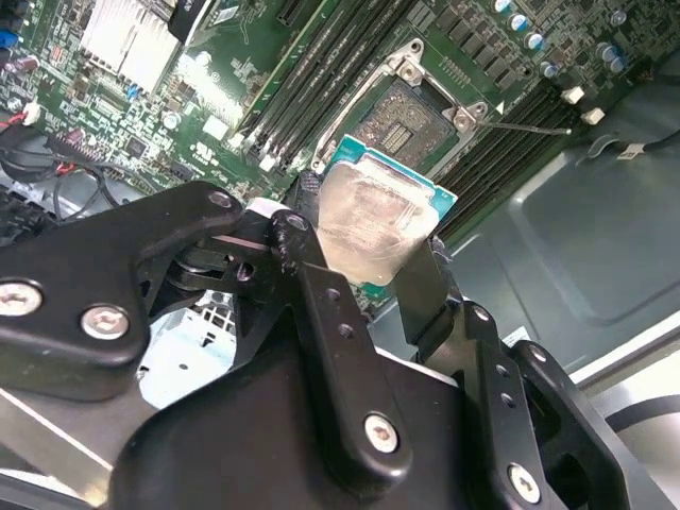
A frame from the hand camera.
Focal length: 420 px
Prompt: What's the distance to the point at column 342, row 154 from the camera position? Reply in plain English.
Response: Its depth is about 5.3 in.

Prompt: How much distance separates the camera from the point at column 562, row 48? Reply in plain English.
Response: Close to 9.5 in.

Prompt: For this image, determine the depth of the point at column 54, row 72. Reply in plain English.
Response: Depth: 10.0 in.

